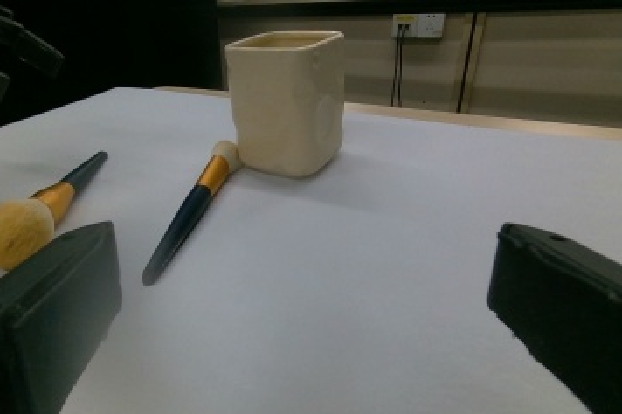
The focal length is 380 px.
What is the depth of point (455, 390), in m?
0.160
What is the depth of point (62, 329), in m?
0.067
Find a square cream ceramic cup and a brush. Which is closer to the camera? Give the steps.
Square cream ceramic cup: at (285, 65), depth ~ 27.6 cm
Brush: at (18, 229), depth ~ 24.5 cm
Comparison: 24.5 < 27.6
Answer: brush
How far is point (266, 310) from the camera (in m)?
0.208
